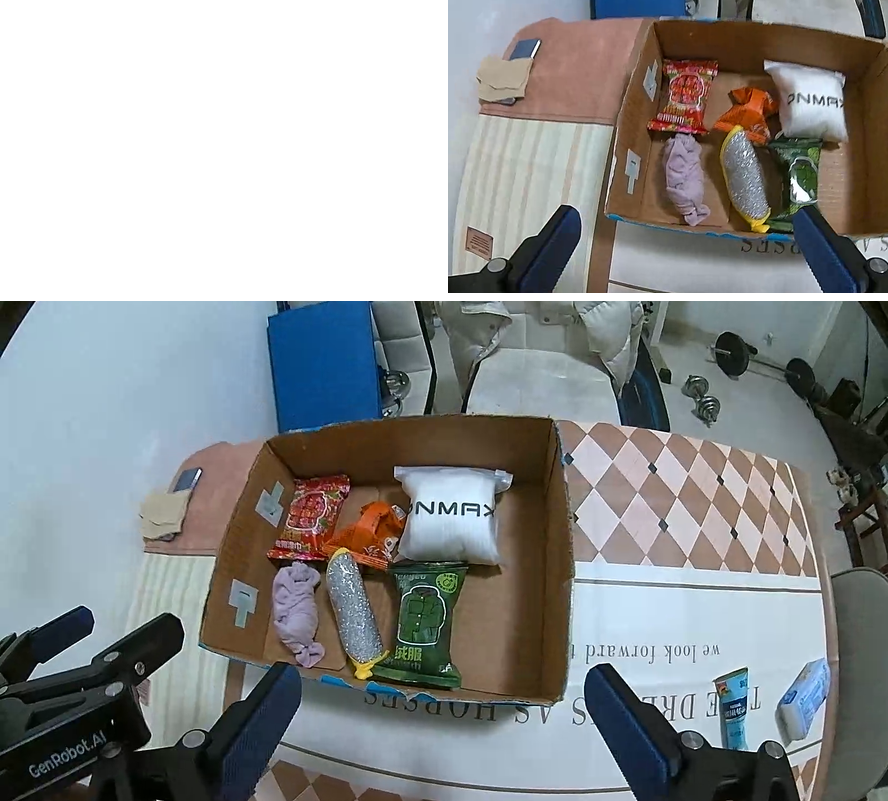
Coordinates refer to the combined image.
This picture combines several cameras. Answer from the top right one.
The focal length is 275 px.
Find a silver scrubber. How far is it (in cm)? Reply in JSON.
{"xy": [744, 176], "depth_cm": 30.8}
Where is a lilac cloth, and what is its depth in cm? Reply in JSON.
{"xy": [686, 178], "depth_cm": 31.8}
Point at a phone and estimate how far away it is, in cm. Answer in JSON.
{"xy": [526, 48], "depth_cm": 49.3}
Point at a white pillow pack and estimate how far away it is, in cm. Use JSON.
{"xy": [811, 104], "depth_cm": 31.7}
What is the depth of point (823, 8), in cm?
81.2
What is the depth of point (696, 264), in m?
0.329
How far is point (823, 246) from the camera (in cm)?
8.4
